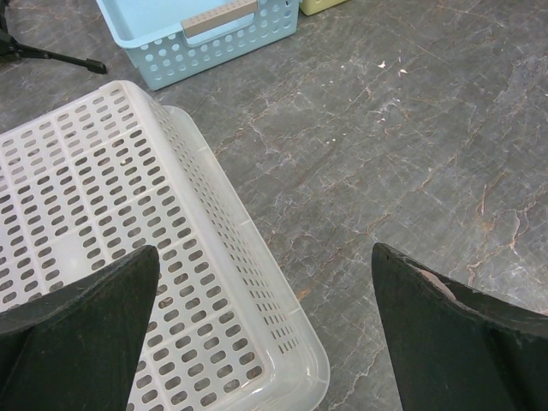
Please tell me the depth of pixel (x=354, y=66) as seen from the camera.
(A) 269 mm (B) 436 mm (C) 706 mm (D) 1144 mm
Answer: (B)
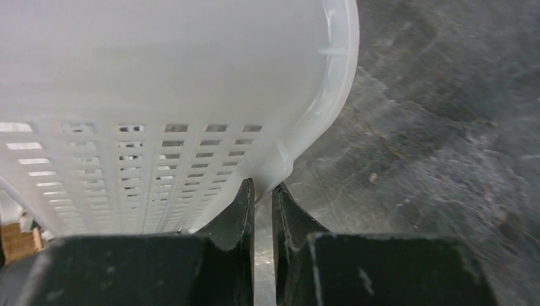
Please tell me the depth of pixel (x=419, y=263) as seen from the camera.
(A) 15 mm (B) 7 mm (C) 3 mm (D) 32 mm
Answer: (D)
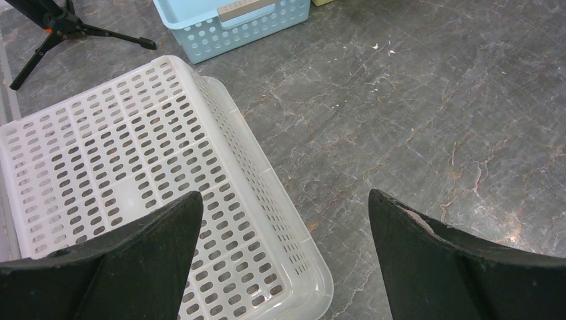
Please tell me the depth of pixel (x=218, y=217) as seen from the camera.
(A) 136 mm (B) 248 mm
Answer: (B)
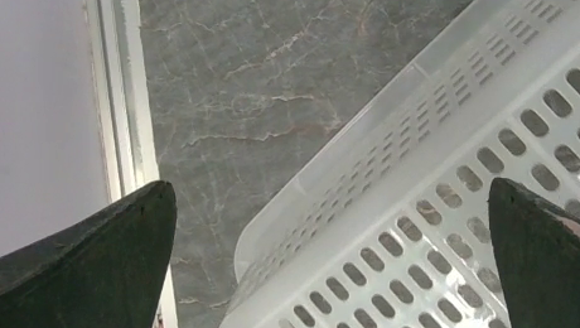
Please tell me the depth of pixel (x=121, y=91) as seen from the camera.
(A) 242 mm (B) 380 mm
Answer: (B)
